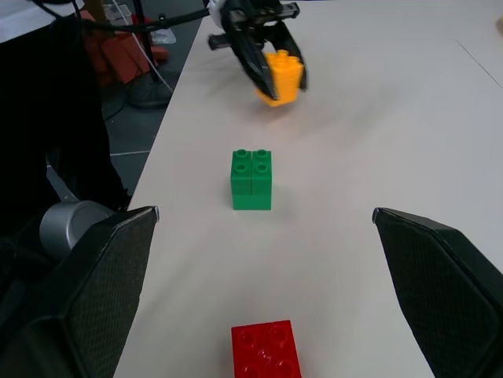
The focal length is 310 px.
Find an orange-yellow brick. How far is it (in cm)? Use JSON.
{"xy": [287, 70], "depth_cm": 28.3}
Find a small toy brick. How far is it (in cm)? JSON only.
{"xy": [264, 352], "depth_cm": 14.3}
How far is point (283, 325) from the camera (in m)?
0.15
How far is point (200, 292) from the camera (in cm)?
20.4
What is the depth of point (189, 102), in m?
0.36
